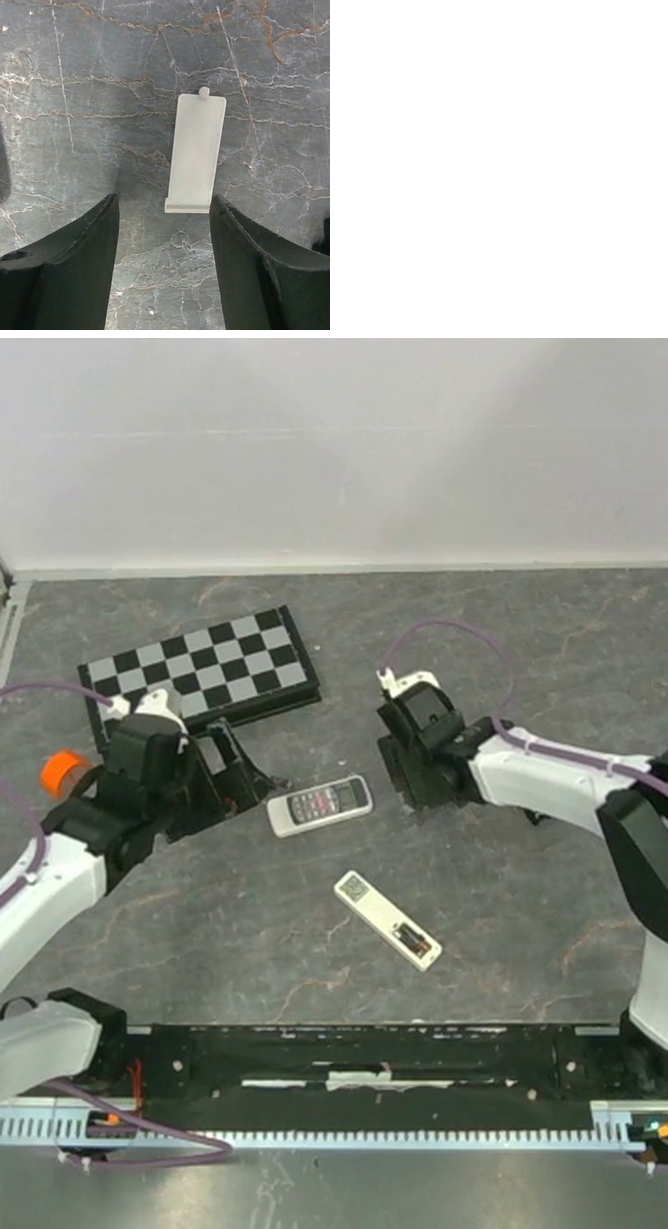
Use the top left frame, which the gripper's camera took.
The camera depth at the white battery cover at [196, 153] is 15.2 cm.
Relative to the jaws, the side-to-side position of the white battery cover at [196, 153] is 1.6 cm right.
